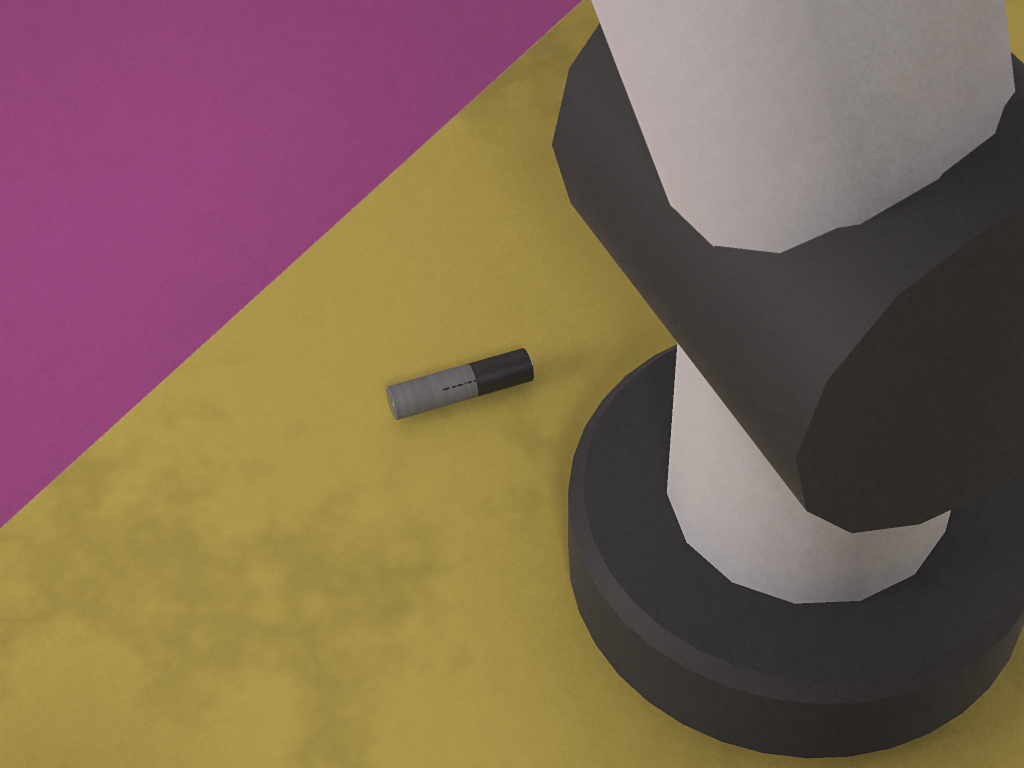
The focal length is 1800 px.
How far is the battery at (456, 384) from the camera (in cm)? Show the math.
Real size ≈ 4.5 cm
Endpoints: (389, 404), (533, 362)
Size in pixels = √((533 − 389)² + (404 − 362)²) = 150 px
Depth = focal length × real size ÷ size in pixels = 1800 × 4.5 ÷ 150 = 54.0 cm
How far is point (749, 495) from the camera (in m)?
0.431
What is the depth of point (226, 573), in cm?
50.8
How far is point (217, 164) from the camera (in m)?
1.746
